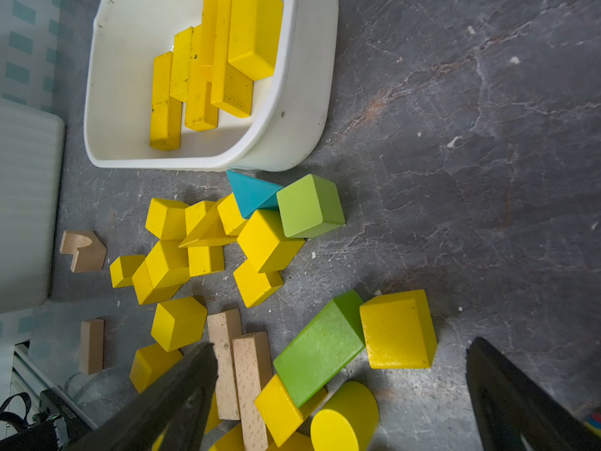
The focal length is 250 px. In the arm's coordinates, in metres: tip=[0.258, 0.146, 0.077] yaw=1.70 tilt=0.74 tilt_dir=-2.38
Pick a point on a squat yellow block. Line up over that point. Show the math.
Squat yellow block: pixel (397, 331)
Where the gripper would land: (374, 333)
Gap right in the image: about 0.011 m
Gap up in the image: about 0.003 m
Image right, in the arm's axes = (cos(yaw), sin(yaw)) = (cos(1.70), sin(1.70)) = (-0.129, 0.992)
Image up, in the arm's axes = (-sin(yaw), cos(yaw)) = (-0.992, -0.129)
Move = gap right * image right + gap up * image up = 0.011 * (-0.129, 0.992) + 0.003 * (-0.992, -0.129) = (-0.004, 0.011) m
Goal = tip + move = (0.258, 0.146) + (-0.004, 0.011) = (0.254, 0.157) m
Distance to move = sqrt((-0.004)^2 + 0.011^2) = 0.012 m
Lined up to begin with (within 0.02 m)? 0.012 < 0.02, so yes
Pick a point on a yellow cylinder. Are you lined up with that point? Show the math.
Yellow cylinder: pixel (346, 417)
Where the gripper would land: (374, 333)
Gap right in the image: about -0.018 m
Gap up in the image: about -0.044 m
Image right, in the arm's axes = (cos(yaw), sin(yaw)) = (cos(1.70), sin(1.70)) = (-0.129, 0.992)
Image up, in the arm's axes = (-sin(yaw), cos(yaw)) = (-0.992, -0.129)
Move = gap right * image right + gap up * image up = -0.018 * (-0.129, 0.992) + (-0.044) * (-0.992, -0.129) = (0.046, -0.012) m
Goal = tip + move = (0.258, 0.146) + (0.046, -0.012) = (0.304, 0.134) m
Distance to move = sqrt(0.046^2 + (-0.012)^2) = 0.048 m
Lined up (within 0.02 m)? 0.048 >= 0.02, so no
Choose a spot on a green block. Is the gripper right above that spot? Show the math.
Green block: pixel (319, 351)
Where the gripper would land: (374, 333)
Gap right in the image: about -0.034 m
Gap up in the image: about -0.015 m
Image right, in the arm's axes = (cos(yaw), sin(yaw)) = (cos(1.70), sin(1.70)) = (-0.129, 0.992)
Image up, in the arm's axes = (-sin(yaw), cos(yaw)) = (-0.992, -0.129)
Move = gap right * image right + gap up * image up = -0.034 * (-0.129, 0.992) + (-0.015) * (-0.992, -0.129) = (0.019, -0.032) m
Goal = tip + move = (0.258, 0.146) + (0.019, -0.032) = (0.277, 0.114) m
Distance to move = sqrt(0.019^2 + (-0.032)^2) = 0.037 m
Lined up (within 0.02 m)? 0.037 >= 0.02, so no
